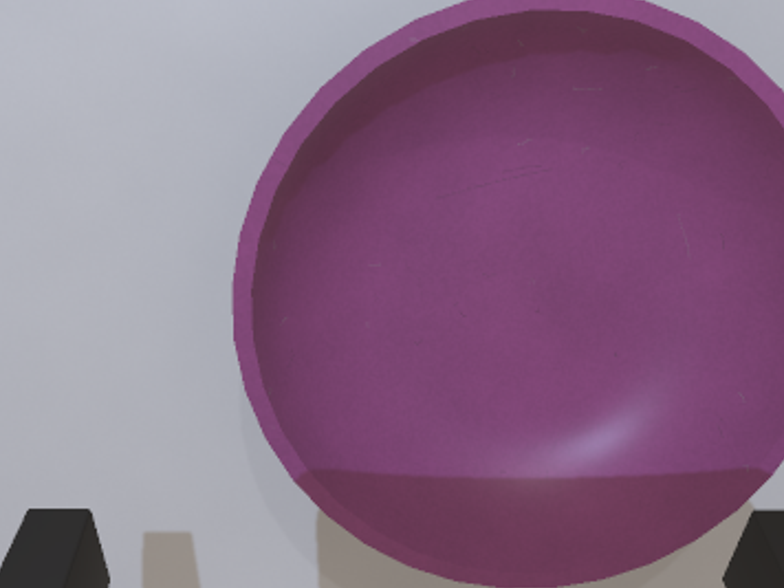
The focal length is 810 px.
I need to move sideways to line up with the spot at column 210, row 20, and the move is 3.4 cm left.
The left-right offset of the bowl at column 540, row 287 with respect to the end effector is 2.3 cm right.
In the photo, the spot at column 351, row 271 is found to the left of the gripper.
